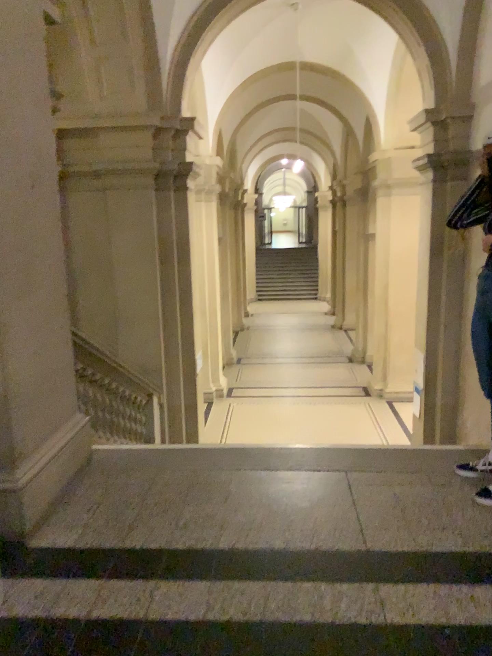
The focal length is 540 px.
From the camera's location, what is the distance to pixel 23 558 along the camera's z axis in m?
2.07

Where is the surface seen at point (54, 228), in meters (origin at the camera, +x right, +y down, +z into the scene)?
(-0.94, -0.46, 2.67)

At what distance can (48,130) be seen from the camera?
267 centimetres

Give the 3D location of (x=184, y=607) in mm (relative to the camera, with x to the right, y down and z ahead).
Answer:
(-207, 983, 1858)

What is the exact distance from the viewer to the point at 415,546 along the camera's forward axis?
217 centimetres

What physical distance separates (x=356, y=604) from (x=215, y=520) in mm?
758

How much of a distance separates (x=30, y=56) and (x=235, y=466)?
2.22 meters

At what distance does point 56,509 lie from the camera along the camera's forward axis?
2484 mm

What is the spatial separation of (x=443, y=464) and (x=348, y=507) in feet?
2.27

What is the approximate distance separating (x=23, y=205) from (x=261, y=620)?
188 centimetres

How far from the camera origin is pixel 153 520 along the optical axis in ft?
7.89

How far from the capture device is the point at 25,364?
2.35 meters

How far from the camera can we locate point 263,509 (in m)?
2.47

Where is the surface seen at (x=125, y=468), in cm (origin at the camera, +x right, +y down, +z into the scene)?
(-64, 79, 289)

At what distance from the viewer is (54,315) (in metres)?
2.67

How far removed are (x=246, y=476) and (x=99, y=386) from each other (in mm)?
2227

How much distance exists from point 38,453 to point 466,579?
6.01 ft

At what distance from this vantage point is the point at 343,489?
2654mm
